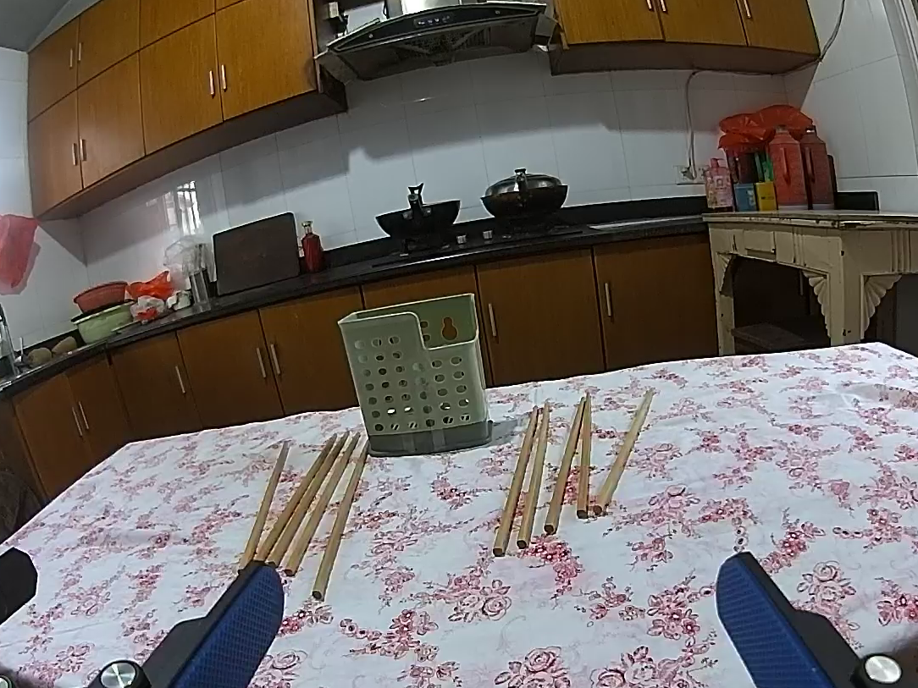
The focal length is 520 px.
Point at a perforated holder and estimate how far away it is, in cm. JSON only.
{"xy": [415, 356], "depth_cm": 49.0}
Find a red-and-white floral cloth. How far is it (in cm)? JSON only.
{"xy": [570, 677], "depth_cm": 23.7}
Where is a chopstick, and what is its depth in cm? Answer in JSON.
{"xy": [636, 425], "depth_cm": 51.0}
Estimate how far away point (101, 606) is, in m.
0.312
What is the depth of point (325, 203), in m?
2.064
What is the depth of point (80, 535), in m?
0.427
